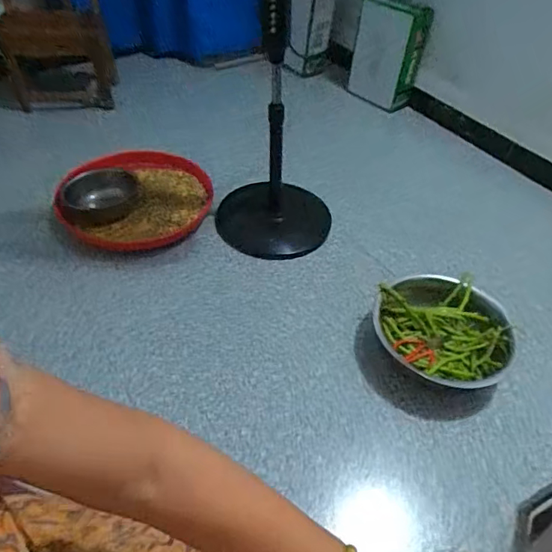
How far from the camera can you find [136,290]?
3.961 ft

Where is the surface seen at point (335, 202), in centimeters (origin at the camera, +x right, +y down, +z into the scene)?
(19.2, -23.4, 150.6)

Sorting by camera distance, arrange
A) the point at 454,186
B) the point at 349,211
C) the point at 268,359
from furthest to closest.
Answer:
the point at 454,186
the point at 349,211
the point at 268,359

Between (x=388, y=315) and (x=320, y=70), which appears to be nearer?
(x=388, y=315)

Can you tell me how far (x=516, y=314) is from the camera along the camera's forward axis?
1.272 metres

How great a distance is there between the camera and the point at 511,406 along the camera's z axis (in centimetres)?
106.0

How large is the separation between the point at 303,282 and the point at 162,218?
1.492 feet

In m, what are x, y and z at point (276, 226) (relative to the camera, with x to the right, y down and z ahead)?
(0.001, -0.146, 1.406)

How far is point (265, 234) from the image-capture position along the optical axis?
141.1 centimetres

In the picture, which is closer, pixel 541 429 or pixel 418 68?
pixel 541 429

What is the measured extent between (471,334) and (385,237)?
420mm

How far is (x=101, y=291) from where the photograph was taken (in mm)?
1196

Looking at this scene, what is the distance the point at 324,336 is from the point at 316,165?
2.287 feet

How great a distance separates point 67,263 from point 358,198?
2.951 ft

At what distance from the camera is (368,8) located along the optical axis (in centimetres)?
163.3

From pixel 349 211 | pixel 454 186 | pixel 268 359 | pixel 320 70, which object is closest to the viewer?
pixel 268 359

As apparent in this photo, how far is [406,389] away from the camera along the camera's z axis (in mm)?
1068

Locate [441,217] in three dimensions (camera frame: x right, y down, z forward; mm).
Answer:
(549, -192, 1560)

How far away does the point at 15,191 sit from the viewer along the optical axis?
144.3 centimetres

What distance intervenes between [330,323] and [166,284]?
0.436m

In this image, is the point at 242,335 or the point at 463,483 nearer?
the point at 463,483

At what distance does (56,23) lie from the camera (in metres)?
1.423

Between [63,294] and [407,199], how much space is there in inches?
42.95
